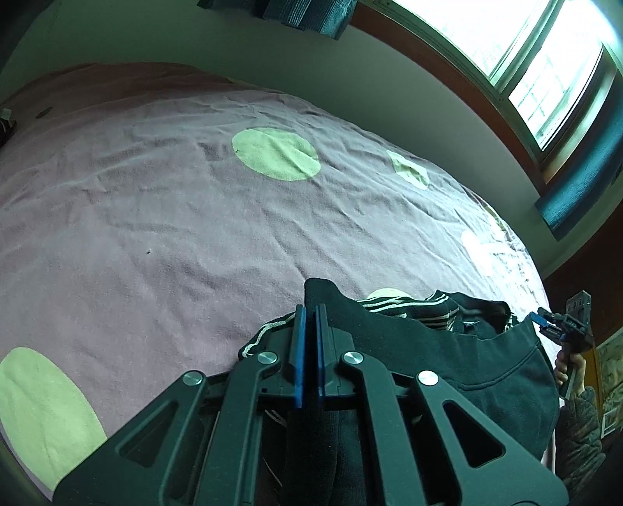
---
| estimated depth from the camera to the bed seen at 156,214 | 6.2 inches |
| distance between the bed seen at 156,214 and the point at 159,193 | 0.9 inches |
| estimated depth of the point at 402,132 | 21.7 inches |
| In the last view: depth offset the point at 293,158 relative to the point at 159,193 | 3.7 inches |
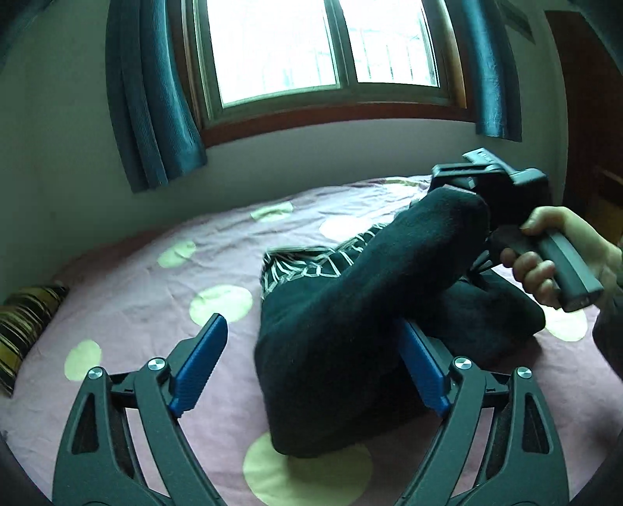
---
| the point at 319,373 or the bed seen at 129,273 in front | The point at 319,373 |
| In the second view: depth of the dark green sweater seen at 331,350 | 5.0 inches |
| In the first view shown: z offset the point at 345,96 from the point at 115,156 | 12.4 inches |
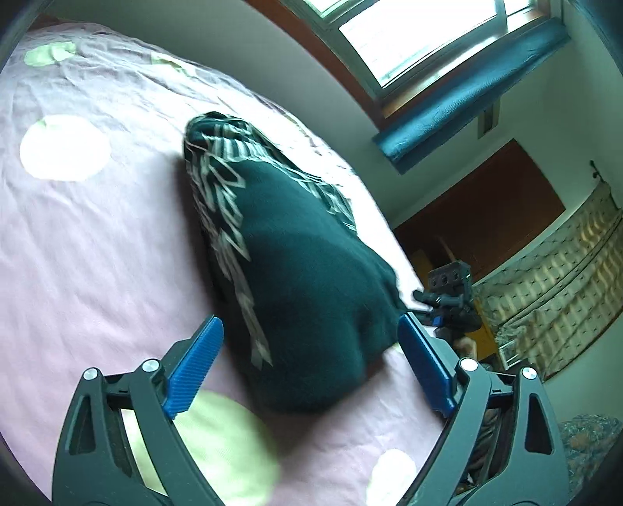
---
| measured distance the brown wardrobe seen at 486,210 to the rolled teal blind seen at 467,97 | 53.4 inches |
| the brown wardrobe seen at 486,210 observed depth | 72.0 inches |
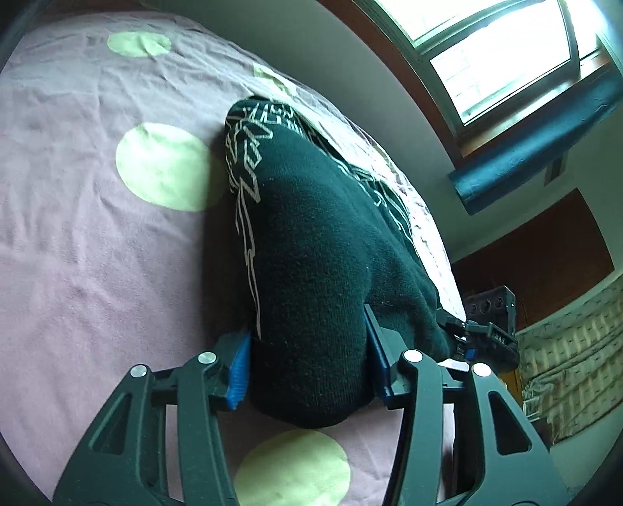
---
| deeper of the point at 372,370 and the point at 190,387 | The point at 372,370 |
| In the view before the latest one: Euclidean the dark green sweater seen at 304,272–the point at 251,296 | 1.4 inches |
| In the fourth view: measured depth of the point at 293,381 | 3.3 inches |
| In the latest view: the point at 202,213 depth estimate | 6.7 inches |
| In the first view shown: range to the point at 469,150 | 23.2 inches |
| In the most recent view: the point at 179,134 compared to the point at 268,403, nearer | The point at 268,403 |
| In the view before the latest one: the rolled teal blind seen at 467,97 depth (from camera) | 33.8 inches |
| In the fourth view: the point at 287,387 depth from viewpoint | 3.3 inches |
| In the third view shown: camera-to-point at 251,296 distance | 5.8 inches |
